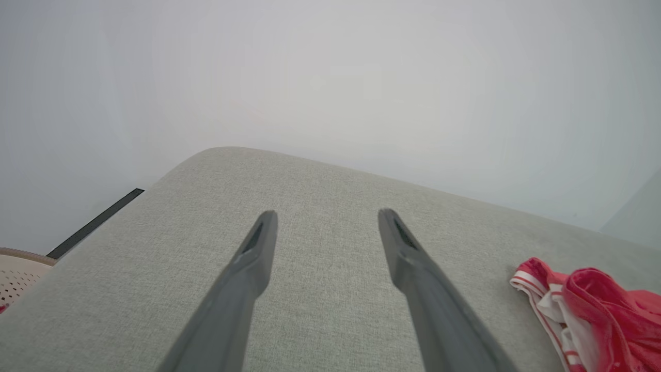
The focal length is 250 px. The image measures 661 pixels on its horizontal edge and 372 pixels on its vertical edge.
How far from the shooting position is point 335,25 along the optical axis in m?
0.485

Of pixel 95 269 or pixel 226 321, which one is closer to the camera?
pixel 226 321

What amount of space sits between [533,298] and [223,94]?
65.2cm

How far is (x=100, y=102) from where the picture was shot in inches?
23.64

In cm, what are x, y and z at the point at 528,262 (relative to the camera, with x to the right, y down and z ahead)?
(22.3, 9.1, 27.3)

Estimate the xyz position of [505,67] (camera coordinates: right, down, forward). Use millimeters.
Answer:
(365, -235, 505)

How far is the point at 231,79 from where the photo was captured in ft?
1.839

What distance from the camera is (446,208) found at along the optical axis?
376 millimetres

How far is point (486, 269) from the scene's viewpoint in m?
0.287

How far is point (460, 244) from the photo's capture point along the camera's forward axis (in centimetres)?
31.4

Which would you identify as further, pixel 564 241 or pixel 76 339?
pixel 564 241

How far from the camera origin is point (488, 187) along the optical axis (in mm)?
651

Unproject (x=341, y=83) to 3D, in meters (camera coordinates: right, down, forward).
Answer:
(0.028, -0.210, 0.541)

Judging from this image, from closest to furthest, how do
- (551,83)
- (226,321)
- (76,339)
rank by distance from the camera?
(226,321) → (76,339) → (551,83)

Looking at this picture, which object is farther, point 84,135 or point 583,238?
point 84,135

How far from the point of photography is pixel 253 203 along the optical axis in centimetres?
32.2

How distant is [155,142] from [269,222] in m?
0.759

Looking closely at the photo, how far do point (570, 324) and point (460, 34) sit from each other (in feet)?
1.622

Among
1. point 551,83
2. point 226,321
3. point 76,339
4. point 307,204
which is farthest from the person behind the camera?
point 551,83

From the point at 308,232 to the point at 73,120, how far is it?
2.130 ft

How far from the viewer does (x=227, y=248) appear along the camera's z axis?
0.258m

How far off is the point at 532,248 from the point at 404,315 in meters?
0.228
